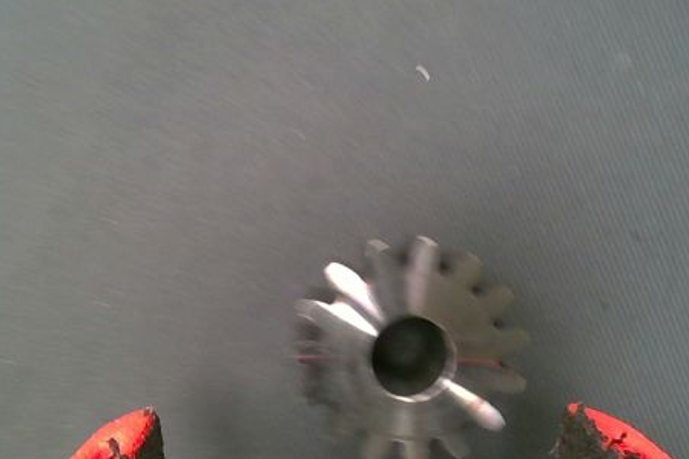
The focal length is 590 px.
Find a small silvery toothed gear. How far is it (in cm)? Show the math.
Location: (405, 346)
Edges: (301, 361), (523, 346)
Apparent size = sqrt((523 - 301)**2 + (361 - 346)**2) = 223 px
True size ~ 4.5 cm
Distance = focal length * true size / apparent size = 590 * 4.5 / 223 = 11.9 cm
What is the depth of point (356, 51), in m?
0.127
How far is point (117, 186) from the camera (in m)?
0.130
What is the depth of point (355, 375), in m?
0.117
